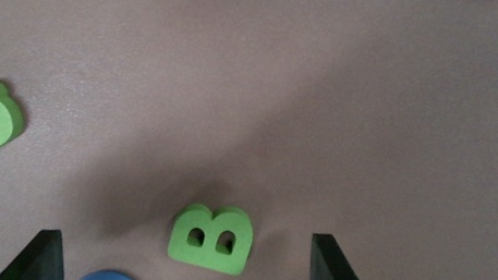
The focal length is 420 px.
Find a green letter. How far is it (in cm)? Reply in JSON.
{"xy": [204, 252], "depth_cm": 16.2}
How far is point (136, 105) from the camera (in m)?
0.164
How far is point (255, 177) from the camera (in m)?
0.167
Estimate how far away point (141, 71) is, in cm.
16.3
